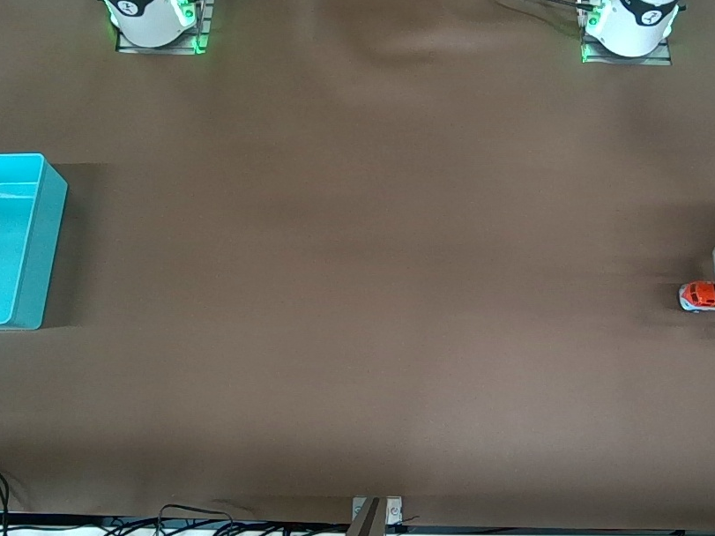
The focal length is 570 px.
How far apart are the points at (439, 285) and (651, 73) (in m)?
0.663
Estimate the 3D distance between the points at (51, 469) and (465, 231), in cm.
84.5
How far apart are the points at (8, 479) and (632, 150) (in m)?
1.302
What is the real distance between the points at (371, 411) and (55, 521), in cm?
56.3
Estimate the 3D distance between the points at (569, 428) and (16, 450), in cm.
95.8
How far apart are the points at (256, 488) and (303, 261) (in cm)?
40.8
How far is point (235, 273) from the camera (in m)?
1.091
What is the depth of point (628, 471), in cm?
97.9
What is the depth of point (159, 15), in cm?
119.7
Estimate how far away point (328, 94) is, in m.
1.217
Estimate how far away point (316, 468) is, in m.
0.981
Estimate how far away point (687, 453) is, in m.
0.992
